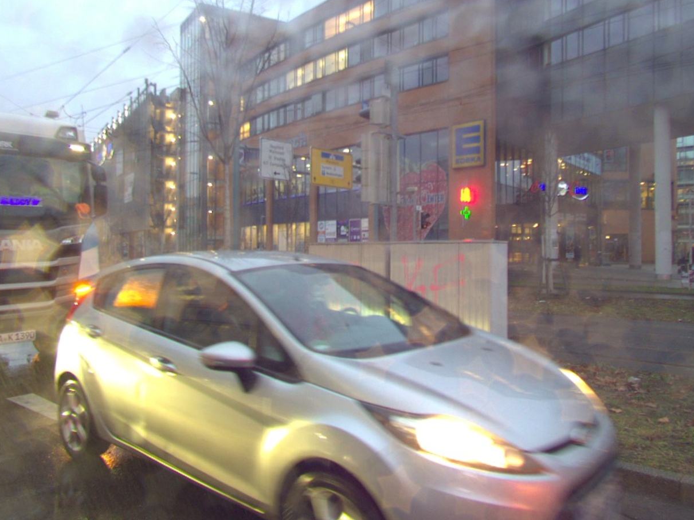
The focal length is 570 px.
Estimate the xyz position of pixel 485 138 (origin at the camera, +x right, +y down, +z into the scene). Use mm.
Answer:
(9398, -8021, 38998)

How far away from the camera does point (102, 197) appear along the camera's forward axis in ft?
24.3

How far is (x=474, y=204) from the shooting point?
39.7 meters

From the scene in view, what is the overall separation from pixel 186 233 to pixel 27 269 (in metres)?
63.4

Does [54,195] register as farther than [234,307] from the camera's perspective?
Yes

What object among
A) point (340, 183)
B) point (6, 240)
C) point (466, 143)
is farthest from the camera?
point (466, 143)

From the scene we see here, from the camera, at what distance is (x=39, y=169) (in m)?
7.91

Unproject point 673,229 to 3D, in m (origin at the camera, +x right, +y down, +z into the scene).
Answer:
(18.35, -1.69, 32.81)

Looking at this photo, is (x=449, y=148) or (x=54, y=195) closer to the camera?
(x=54, y=195)

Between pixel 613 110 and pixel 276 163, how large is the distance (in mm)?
20607

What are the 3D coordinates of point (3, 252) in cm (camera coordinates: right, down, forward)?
(-387, -8, 629)

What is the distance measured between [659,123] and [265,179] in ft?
73.7

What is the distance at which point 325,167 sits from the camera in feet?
109

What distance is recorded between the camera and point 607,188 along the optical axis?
200ft

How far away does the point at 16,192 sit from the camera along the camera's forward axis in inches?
290

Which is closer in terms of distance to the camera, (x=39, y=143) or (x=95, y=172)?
(x=39, y=143)

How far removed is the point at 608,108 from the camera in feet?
114

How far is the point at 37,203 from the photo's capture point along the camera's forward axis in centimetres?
675

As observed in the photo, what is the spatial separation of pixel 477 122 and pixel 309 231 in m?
19.4

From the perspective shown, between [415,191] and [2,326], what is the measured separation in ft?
19.7

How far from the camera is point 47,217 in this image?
6938 millimetres

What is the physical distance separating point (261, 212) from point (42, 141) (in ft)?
174

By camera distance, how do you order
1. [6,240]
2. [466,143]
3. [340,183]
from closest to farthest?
[6,240] < [340,183] < [466,143]
